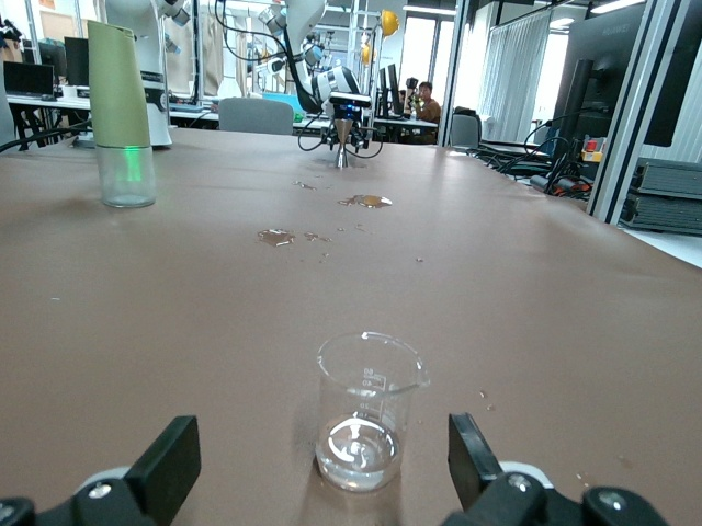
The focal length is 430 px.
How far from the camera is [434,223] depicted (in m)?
0.66

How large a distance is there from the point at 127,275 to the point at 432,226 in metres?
0.42

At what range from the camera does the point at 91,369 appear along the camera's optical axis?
0.873 ft

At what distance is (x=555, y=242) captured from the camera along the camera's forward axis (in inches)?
24.23

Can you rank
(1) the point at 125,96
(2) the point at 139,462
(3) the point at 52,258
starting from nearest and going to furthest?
(2) the point at 139,462, (3) the point at 52,258, (1) the point at 125,96

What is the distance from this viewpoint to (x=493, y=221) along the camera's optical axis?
699mm

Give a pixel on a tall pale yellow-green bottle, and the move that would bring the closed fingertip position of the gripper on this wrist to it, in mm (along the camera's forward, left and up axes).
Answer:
[121,109], offset (391, 295, 265)

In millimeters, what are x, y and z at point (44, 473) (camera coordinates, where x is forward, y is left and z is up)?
(195, 143, -97)

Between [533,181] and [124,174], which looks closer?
[124,174]

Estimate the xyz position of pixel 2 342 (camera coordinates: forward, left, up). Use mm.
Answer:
(285, 237, -53)

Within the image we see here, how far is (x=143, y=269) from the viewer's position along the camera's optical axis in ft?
1.36

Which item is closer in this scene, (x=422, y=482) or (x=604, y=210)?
(x=422, y=482)

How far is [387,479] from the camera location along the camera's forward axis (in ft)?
0.68

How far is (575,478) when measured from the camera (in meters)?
0.22

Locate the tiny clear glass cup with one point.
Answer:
(362, 411)

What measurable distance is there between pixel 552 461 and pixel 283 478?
144 mm

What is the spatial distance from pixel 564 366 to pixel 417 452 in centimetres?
15.4

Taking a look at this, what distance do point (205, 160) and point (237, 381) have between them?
2.862ft

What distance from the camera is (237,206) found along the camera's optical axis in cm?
65.5
